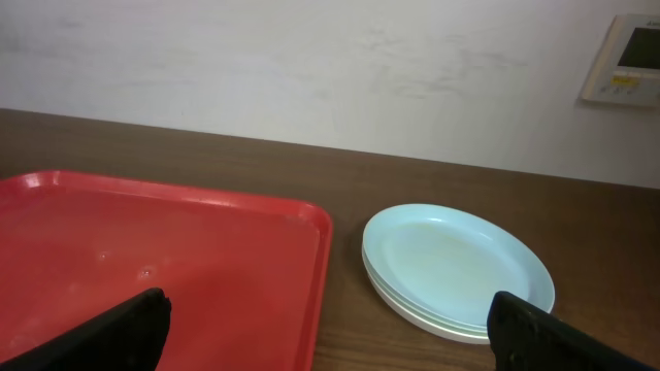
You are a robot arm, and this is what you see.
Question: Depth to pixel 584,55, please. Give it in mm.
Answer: 508 mm

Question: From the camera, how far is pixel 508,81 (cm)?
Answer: 53.9 cm

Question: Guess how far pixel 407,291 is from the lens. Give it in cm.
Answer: 31.6 cm

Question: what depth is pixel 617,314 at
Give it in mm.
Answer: 324 mm

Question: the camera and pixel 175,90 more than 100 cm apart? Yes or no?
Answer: no

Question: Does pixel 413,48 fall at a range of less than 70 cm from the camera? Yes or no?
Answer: yes

